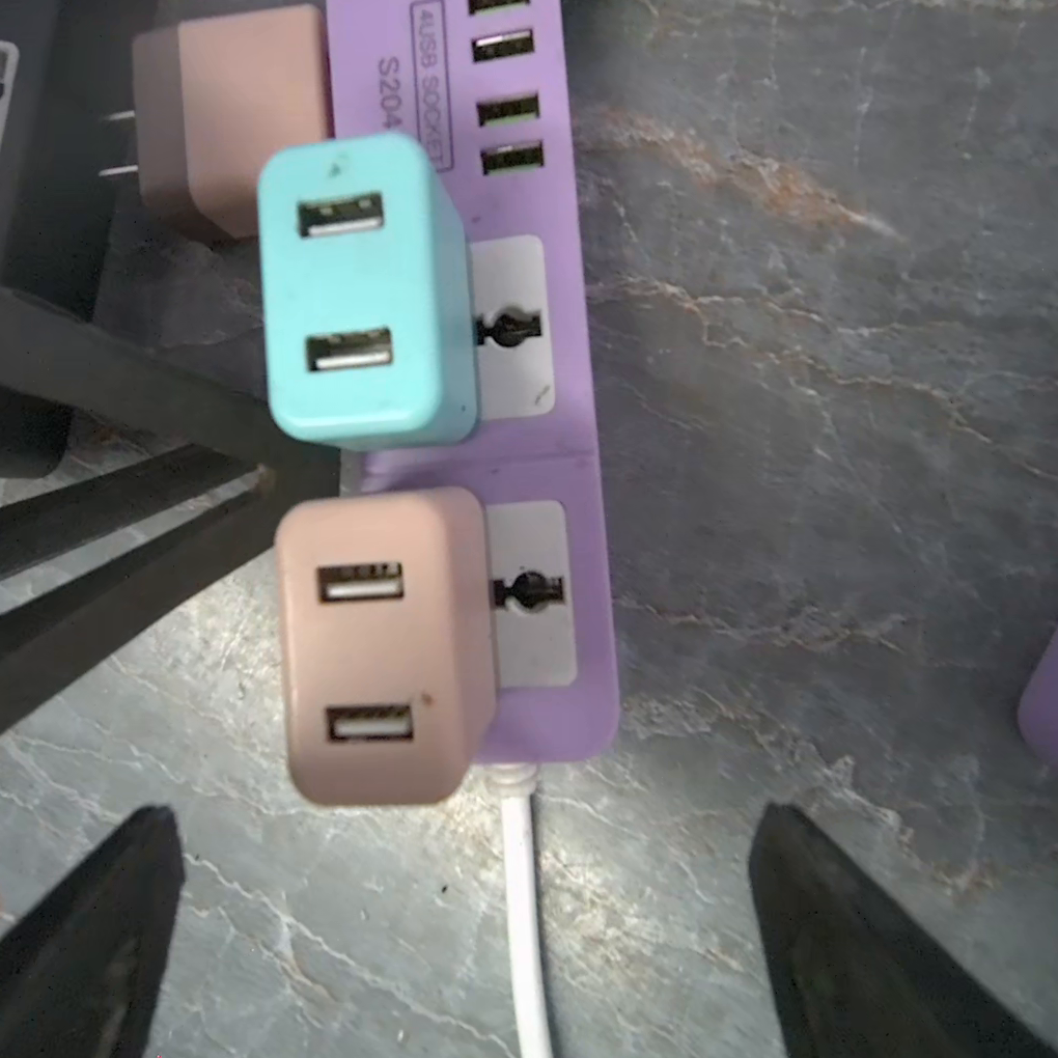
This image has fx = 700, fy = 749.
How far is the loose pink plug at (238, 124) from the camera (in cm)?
16.5
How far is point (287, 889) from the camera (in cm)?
17.7
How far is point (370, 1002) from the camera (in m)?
0.173
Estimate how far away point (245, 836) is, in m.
0.179
